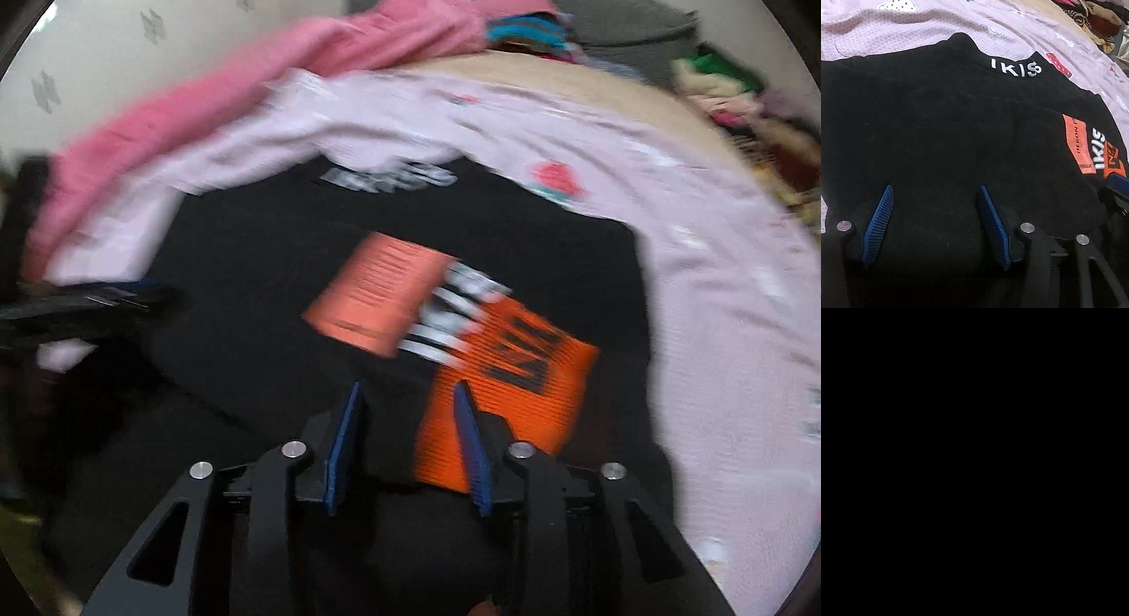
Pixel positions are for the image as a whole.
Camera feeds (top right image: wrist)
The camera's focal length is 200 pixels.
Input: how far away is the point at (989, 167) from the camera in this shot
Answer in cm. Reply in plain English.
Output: From where the picture was taken, the point at (989, 167) is about 13.5 cm away.
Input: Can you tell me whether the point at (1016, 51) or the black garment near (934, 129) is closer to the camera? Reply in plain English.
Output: Weighing the point at (1016, 51) against the black garment near (934, 129) for camera distance, the nearer is the black garment near (934, 129).
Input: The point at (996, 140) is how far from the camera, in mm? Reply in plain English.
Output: From the viewpoint of this photo, the point at (996, 140) is 148 mm away.
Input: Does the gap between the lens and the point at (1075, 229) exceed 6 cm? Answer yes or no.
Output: Yes
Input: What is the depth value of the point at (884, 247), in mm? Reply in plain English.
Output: In this image, the depth of the point at (884, 247) is roughly 83 mm.
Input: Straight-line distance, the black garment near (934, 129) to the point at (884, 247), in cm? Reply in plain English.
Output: As the crow flies, the black garment near (934, 129) to the point at (884, 247) is 8.2 cm.
